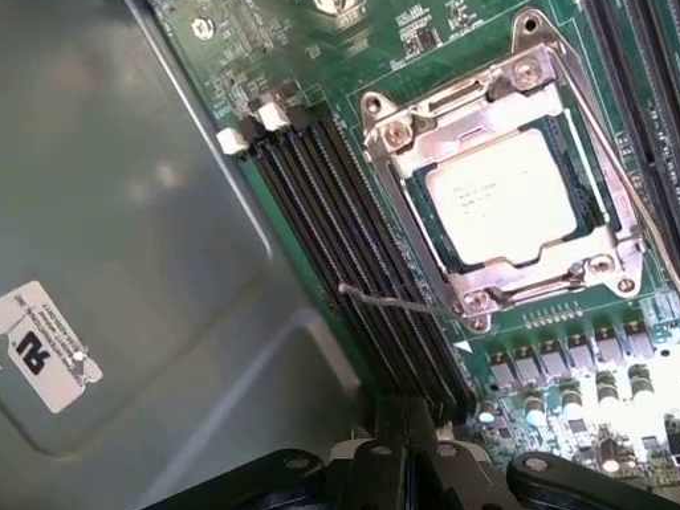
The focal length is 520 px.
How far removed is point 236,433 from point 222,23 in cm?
14.5

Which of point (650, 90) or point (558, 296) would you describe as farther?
point (558, 296)

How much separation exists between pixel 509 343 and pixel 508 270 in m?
0.04

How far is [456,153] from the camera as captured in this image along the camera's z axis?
0.575 ft

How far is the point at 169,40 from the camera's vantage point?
0.20m

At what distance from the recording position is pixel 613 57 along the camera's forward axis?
0.15 metres

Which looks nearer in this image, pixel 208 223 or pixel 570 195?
pixel 570 195

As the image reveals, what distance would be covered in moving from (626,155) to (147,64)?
0.549 feet

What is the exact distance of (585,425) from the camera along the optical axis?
0.21 meters

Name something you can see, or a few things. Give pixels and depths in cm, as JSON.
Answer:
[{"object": "grey case wall", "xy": [93, 207], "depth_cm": 15.4}, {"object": "silvery cpu cover", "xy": [427, 139], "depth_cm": 17.6}]

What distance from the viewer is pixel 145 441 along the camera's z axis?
14.3 centimetres

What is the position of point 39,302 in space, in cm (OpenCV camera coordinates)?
(-7.4, 1.2, 13.0)

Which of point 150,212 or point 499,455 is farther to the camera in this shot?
point 499,455

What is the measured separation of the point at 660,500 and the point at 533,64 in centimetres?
12.2

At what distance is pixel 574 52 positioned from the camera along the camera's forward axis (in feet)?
0.51

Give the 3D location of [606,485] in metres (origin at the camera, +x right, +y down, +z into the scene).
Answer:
(0.048, 0.042, 0.091)

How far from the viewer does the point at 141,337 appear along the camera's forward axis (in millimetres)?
153

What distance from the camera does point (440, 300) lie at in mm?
208
